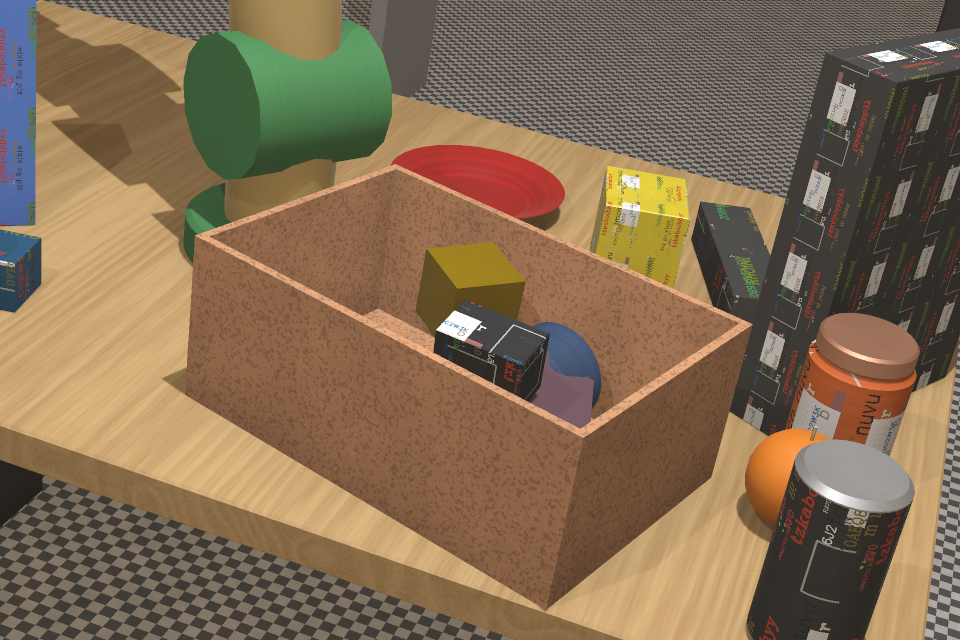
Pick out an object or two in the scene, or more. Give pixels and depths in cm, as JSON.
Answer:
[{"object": "jar", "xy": [856, 381], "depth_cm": 95.5}, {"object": "block", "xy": [468, 282], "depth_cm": 95.5}]

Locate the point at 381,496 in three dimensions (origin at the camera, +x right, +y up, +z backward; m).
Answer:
(-0.061, -0.109, -0.912)

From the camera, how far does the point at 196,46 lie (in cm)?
110.8

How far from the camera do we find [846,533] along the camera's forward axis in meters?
0.791

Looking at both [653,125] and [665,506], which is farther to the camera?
[653,125]

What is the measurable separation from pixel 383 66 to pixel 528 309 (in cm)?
22.9

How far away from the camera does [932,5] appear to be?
5019 millimetres

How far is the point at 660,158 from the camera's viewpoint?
339.7 centimetres

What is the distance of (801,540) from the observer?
0.807 meters

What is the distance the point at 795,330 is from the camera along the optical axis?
3.360 ft

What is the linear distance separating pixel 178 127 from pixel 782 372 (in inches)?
25.55

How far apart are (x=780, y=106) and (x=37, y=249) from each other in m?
3.026

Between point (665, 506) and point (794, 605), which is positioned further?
point (665, 506)

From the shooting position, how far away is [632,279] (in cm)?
98.7

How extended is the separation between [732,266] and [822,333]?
24.9cm

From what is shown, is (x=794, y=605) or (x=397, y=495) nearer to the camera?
(x=794, y=605)

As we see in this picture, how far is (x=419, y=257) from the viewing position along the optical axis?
109.6cm

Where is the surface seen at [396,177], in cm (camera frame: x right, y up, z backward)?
(-6.1, 10.4, -108.5)
